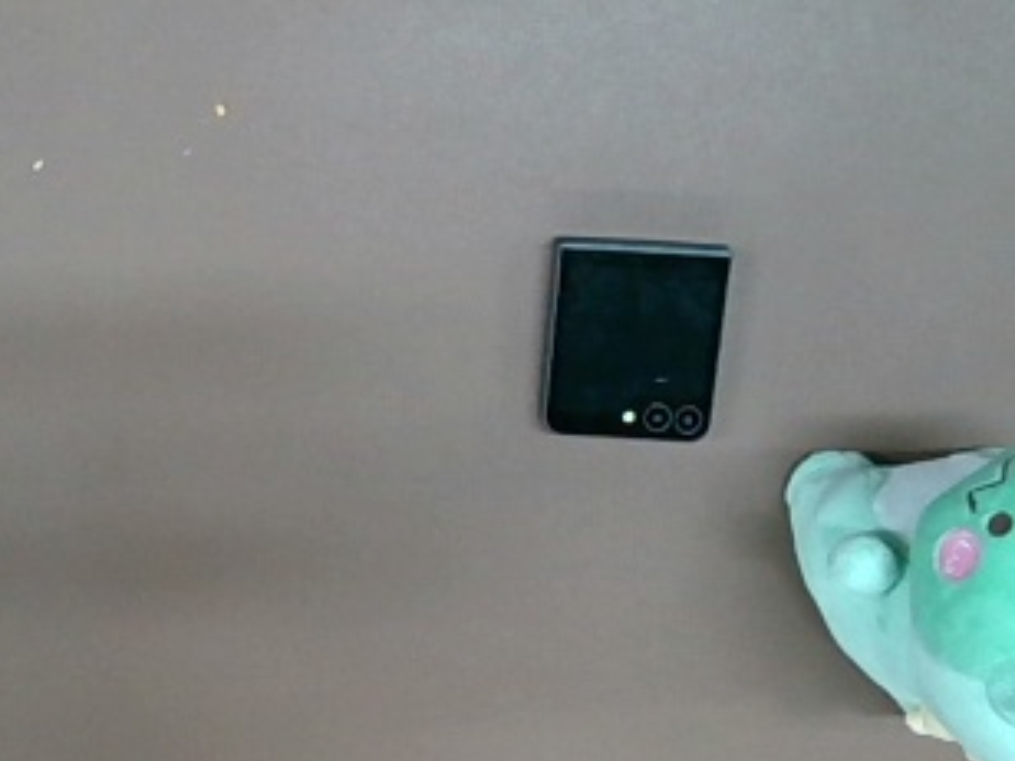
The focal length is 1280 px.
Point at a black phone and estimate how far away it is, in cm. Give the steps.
Location: (634, 308)
Edge pixels: (629, 438), (643, 240)
Span in pixels = sqrt((643 - 629)**2 + (438 - 240)**2) = 198 px
Physical span ~ 8.3 cm
Distance from the camera = focal length * physical span / span in pixels = 1280 * 8.3 / 198 = 53.7 cm
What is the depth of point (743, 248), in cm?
53.3
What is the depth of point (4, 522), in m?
0.58
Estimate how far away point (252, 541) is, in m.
0.58
